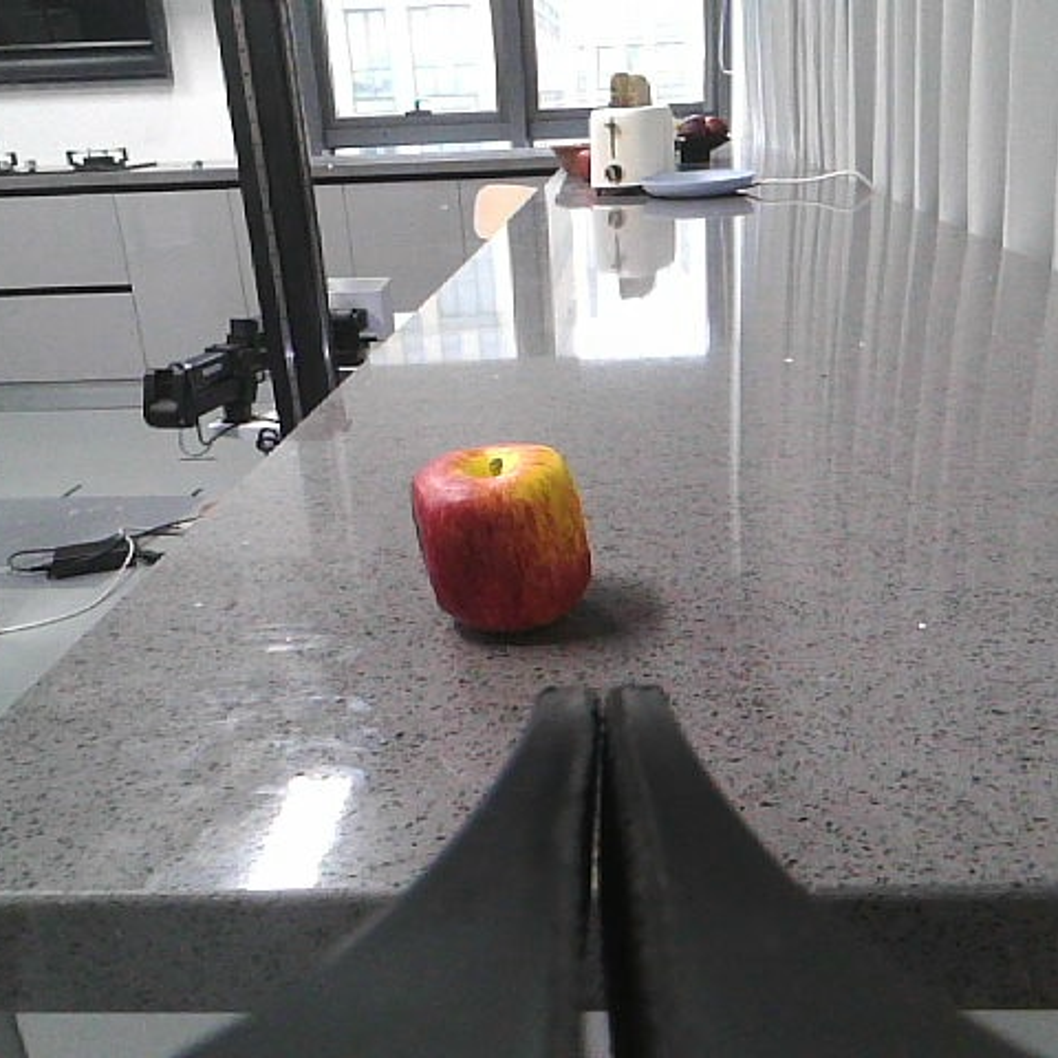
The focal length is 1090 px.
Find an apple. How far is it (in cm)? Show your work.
Position in the image: (499, 536)
Edge pixels: (485, 446), (522, 630)
Size in the image = sqrt((522 - 485)^2 + (630 - 446)^2) = 188 px
Physical size: about 7.5 cm
Distance from the camera = focal length * physical size / size in the image = 1090 * 7.5 / 188 = 43.5 cm
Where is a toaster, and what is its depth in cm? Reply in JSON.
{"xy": [627, 144], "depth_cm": 220.7}
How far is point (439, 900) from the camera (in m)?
0.079
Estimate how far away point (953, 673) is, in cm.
38.6
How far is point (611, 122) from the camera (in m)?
2.198
